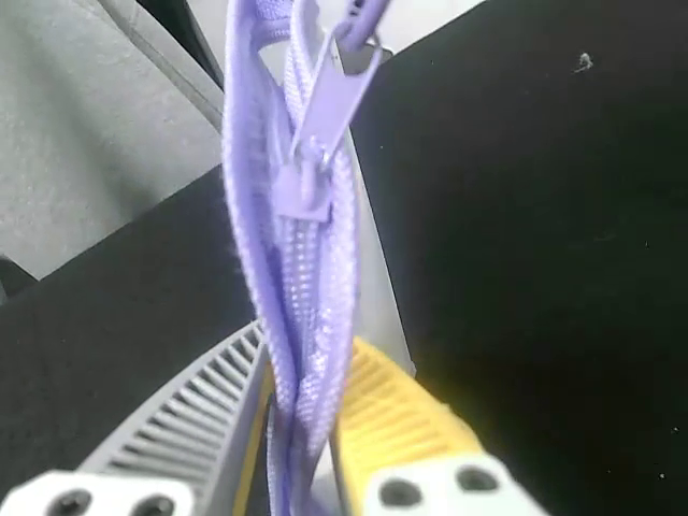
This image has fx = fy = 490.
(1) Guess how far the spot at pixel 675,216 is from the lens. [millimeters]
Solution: 294
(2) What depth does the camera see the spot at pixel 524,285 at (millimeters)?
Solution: 297
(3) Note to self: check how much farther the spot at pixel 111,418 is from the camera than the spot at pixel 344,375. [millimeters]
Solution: 227
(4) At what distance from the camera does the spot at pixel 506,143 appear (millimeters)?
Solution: 384
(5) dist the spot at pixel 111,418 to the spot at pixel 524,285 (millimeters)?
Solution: 283
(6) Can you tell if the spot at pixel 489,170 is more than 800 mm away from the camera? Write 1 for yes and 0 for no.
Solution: 0
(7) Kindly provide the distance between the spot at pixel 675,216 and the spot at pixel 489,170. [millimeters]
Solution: 123
